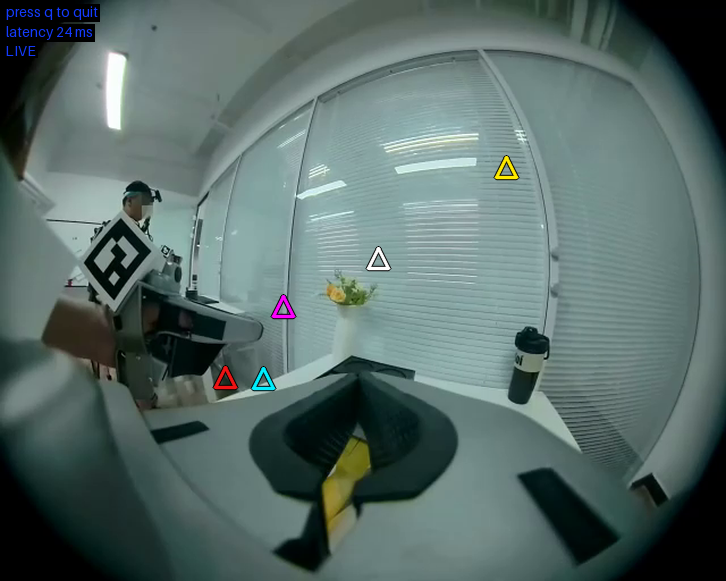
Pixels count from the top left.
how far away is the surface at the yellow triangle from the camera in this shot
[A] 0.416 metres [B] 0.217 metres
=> [A] 0.416 metres
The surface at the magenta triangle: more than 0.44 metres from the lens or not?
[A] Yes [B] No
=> [A] Yes
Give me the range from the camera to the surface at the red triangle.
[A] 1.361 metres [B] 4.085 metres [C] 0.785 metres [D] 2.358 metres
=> [A] 1.361 metres
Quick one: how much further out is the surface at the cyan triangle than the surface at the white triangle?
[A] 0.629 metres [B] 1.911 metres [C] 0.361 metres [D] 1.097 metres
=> [C] 0.361 metres
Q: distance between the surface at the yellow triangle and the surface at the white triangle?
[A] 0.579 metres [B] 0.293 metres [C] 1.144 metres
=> [A] 0.579 metres
